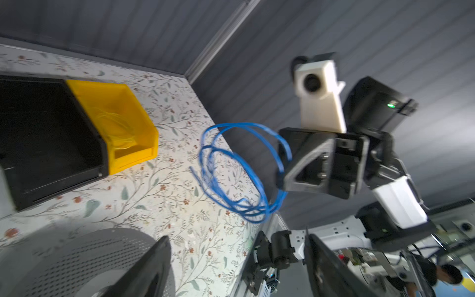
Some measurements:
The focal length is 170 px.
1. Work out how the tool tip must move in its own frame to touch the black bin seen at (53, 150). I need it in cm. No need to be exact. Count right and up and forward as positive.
-34, -5, 22
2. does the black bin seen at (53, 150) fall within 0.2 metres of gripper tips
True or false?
false
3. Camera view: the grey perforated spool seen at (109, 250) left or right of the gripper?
left
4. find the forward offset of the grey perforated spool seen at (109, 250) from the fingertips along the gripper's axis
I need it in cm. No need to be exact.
10
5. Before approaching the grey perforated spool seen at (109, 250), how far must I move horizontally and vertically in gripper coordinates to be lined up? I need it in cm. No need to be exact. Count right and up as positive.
-19, -15
